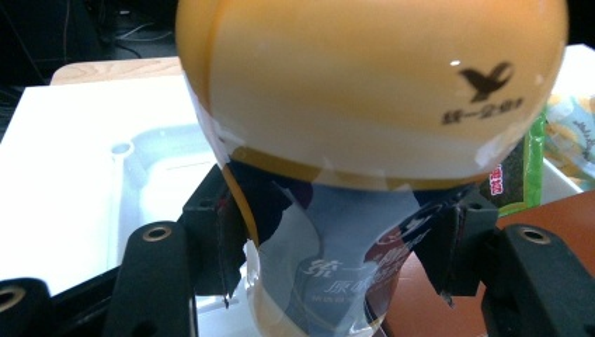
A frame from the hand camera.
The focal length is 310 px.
Work out how far point [279, 256] is from the camera's viewpoint. Answer in millimetres.
76 mm
How far away does point [519, 62] sit from the point where this was shot? Answer in millimetres.
47 mm
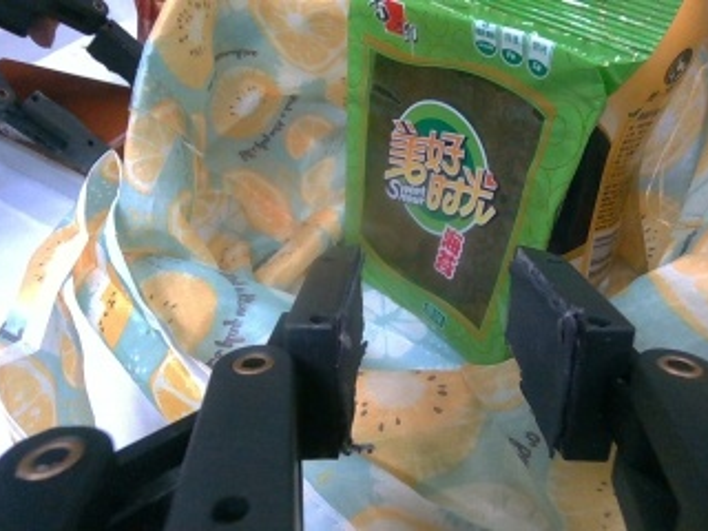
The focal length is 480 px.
Work out how far point [613, 96] is from the camera's viewpoint. Answer in millimetres.
143 mm
How far away does point [434, 339] sit from the point where this was shot? Answer in millimetres.
219 mm
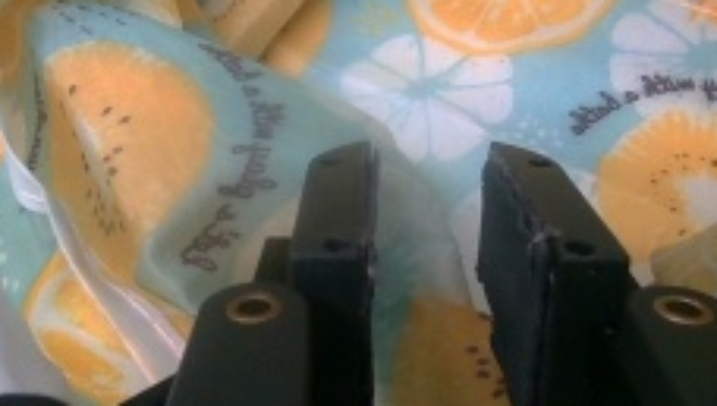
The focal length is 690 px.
Work out how far point [215, 118] is from the camera's viewpoint. Answer in millimetres.
123 mm
How far away does point [696, 215] sit from the point where this was shot? Answer in millimetres.
133 mm
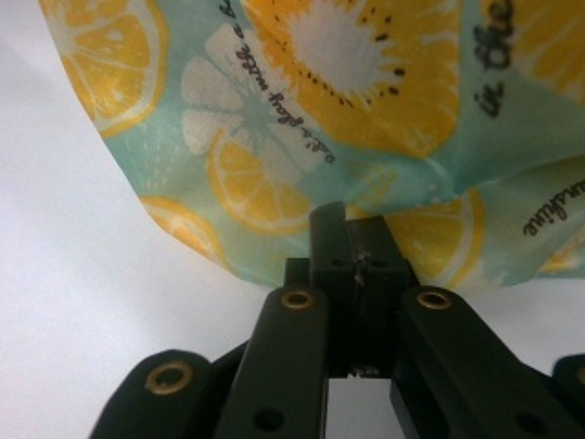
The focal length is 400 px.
Work out how far point [19, 299] is from the camera's viewpoint. Answer in millimetres.
127 mm
How far away does point [339, 192] sit from the point where this was shot? Answer in millimetres.
94 mm
